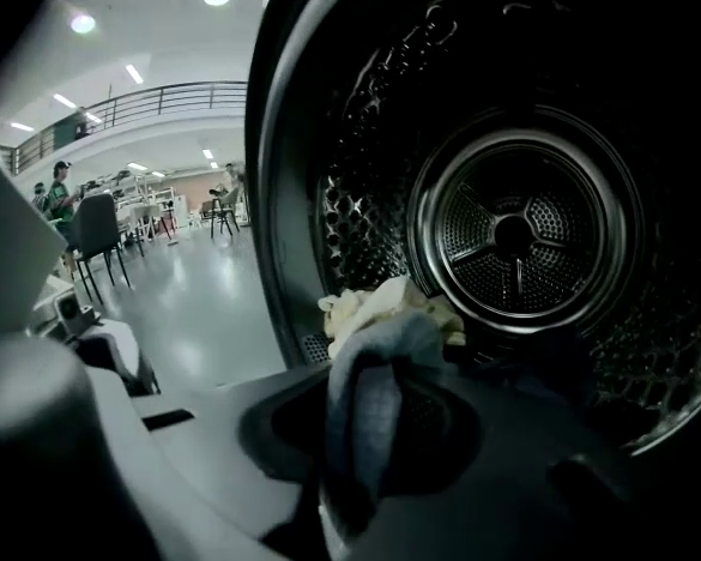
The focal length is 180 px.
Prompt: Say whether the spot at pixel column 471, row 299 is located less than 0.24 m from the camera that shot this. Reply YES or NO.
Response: NO

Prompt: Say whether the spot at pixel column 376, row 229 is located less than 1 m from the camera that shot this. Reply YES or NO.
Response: YES

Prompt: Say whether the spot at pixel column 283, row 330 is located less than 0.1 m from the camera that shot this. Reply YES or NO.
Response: NO

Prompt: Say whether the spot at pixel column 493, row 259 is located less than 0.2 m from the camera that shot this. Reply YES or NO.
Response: NO

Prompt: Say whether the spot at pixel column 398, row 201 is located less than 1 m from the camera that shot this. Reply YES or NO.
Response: YES

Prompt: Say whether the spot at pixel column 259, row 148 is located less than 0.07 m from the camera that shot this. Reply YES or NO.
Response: NO

